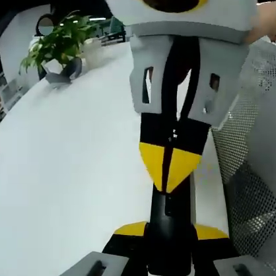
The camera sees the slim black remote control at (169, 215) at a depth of 0.113 m.
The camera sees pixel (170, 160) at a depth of 0.117 m.
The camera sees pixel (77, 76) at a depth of 0.509 m.
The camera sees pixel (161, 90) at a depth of 0.096 m.
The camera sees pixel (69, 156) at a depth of 0.211 m.
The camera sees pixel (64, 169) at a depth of 0.194 m.
